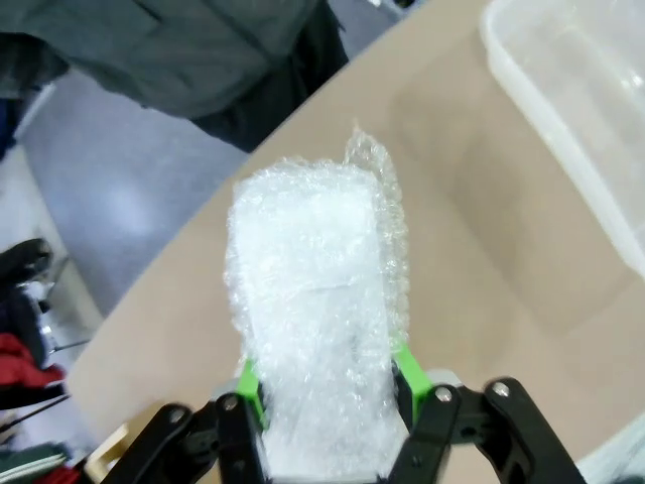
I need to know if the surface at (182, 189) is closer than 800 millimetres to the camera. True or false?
False

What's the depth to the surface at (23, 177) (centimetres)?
185.8 centimetres

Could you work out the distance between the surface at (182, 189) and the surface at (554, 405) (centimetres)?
151.0 centimetres

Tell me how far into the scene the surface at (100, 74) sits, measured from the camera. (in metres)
0.351 metres

